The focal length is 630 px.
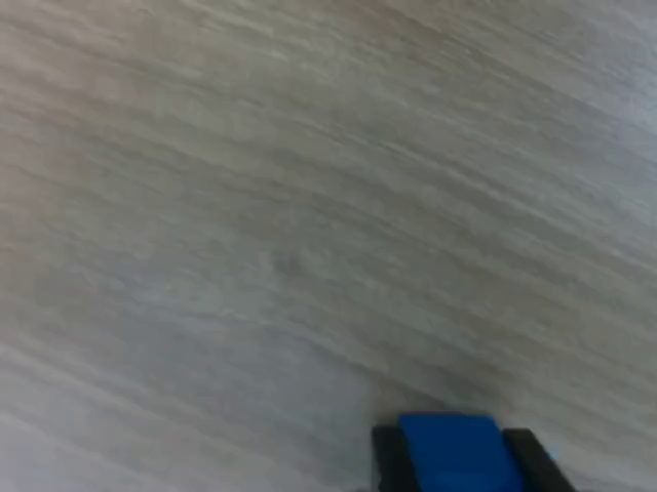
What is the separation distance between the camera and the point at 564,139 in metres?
0.15

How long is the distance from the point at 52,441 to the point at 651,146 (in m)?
0.17

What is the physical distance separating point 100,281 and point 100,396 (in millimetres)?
34

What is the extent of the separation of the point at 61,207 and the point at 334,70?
76 mm

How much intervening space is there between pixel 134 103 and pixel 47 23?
1.01 inches

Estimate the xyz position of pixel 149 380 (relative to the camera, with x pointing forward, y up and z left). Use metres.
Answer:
(0.171, -0.036, 0.048)

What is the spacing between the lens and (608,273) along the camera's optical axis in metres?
0.15

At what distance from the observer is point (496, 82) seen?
143 mm

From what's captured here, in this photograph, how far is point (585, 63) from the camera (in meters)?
0.14

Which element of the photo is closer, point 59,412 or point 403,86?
point 403,86

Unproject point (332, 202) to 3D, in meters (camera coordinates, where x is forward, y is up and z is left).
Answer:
(0.153, 0.011, -0.001)

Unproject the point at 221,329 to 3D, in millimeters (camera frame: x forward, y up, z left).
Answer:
(165, -21, 28)

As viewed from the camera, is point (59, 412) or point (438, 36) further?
point (59, 412)

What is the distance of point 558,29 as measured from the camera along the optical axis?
0.14m

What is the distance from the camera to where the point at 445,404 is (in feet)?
0.55

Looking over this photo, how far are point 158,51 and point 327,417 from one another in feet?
0.34

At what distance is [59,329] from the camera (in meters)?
0.17

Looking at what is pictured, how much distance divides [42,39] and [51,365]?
0.277ft

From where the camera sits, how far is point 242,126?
0.490ft

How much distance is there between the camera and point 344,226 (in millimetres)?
155
